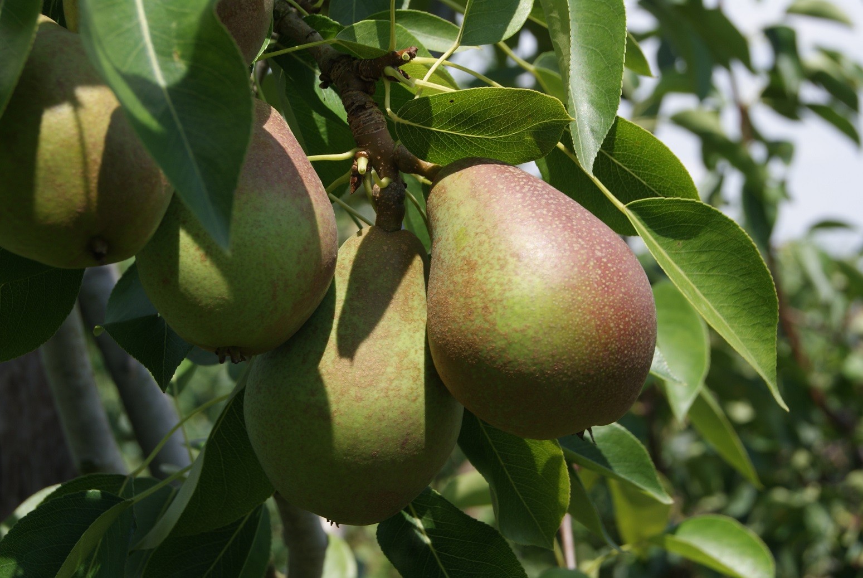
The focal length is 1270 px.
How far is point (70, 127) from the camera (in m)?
0.336
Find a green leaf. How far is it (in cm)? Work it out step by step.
Position in the image: (715, 275)
Opposite edges: (658, 199), (787, 408)
Size in pixels = √((787 - 658)² + (408 - 199)²) = 246 px
Actual size ≈ 8.1 cm
Distance = focal length · actual size / size in pixels = 1270 · 8.1 / 246 = 41.8 cm
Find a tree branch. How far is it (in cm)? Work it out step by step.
Position in the image: (133, 379)
Opposite edges: (84, 272), (169, 474)
Size in pixels = √((169 - 84)² + (474 - 272)²) = 219 px
Actual size ≈ 10.7 cm
Distance = focal length · actual size / size in pixels = 1270 · 10.7 / 219 = 62.1 cm
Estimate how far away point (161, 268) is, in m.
0.367
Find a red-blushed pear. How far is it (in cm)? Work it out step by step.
Position in the image: (355, 392)
Opposite edges: (330, 519), (386, 234)
Size in pixels = √((386 - 330)² + (519 - 234)²) = 290 px
Actual size ≈ 9.0 cm
Distance = focal length · actual size / size in pixels = 1270 · 9.0 / 290 = 39.4 cm
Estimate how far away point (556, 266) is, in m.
0.378
